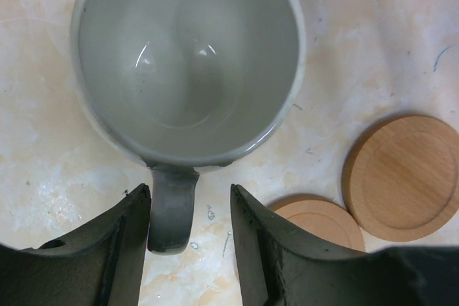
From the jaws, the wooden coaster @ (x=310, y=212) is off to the right as seen in the photo.
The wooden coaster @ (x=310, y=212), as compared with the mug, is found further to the right in the image.
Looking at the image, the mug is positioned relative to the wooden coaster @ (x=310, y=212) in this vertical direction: up.
